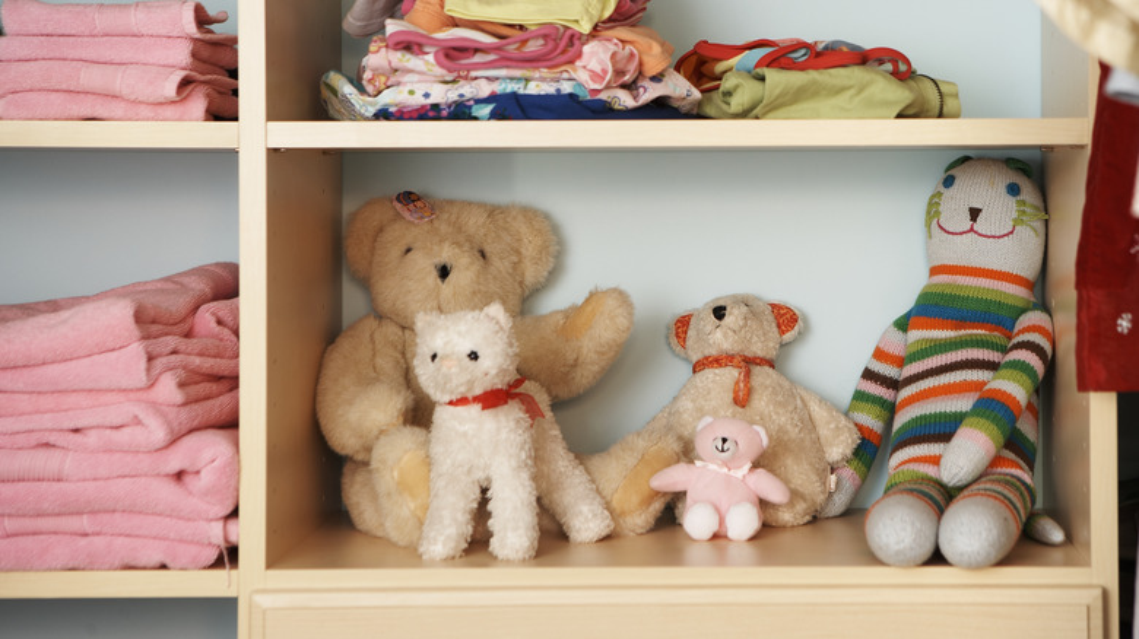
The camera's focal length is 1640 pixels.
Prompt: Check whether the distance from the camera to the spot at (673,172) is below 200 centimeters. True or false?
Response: true

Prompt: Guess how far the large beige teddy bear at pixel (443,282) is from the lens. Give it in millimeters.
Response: It's 1467 millimeters away.

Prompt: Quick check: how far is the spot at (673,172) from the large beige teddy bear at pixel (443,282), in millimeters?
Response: Estimated: 248 millimeters.

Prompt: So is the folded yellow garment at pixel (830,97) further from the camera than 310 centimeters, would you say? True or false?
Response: false

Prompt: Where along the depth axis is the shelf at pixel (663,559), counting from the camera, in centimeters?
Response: The shelf at pixel (663,559) sits about 132.0 centimeters away.

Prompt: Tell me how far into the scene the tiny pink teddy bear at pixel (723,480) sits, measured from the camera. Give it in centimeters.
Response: Estimated at 138.8 centimeters.

